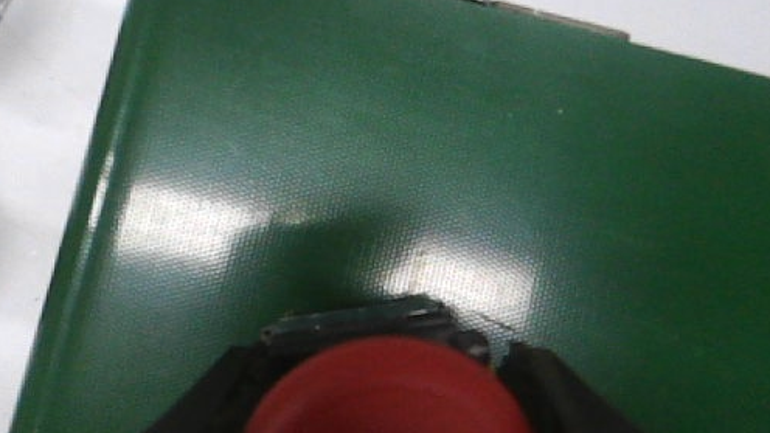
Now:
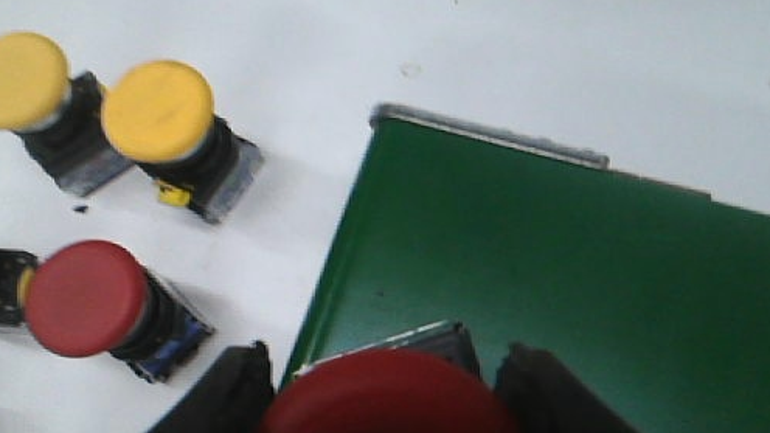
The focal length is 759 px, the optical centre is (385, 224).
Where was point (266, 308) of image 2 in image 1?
[42, 203]
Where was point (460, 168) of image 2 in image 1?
[278, 3]
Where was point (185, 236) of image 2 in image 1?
out of view
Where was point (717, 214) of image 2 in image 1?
[640, 62]
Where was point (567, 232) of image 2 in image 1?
[436, 95]
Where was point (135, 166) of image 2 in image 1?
out of view
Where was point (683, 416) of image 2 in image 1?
[589, 341]
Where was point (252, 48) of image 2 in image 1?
out of view
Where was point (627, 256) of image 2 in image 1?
[519, 127]
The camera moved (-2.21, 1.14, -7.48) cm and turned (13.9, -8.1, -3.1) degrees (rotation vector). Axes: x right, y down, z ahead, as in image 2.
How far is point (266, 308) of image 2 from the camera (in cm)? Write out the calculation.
In image 1: (42, 203)
Lens distortion: small
Without the rotation = (42, 203) rotated by (-13.9, 8.1, 3.1) degrees = (156, 371)
Parallax in x = 156 - 266 = -110 px
Pixels from centre = 156 - 385 = -229 px
Depth = (focal length · move right - pixels from centre · move ahead) / parallax = (759 · (-2.21) - (-229) · (-7.48)) / (-110) = (-1677.39 - 1712.92) / (-110) = -3390.31 / (-110) = 30.8 cm
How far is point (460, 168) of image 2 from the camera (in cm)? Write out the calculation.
In image 1: (278, 3)
Lens distortion: small
Without the rotation = (278, 3) rotated by (-13.9, 8.1, 3.1) degrees = (395, 192)
Parallax in x = 395 - 460 = -65 px
Pixels from centre = 395 - 385 = 10 px
Depth = (focal length · move right - pixels from centre · move ahead) / parallax = (759 · (-2.21) - 10 · (-7.48)) / (-65) = (-1677.39 - (-74.8)) / (-65) = -1602.59 / (-65) = 24.7 cm
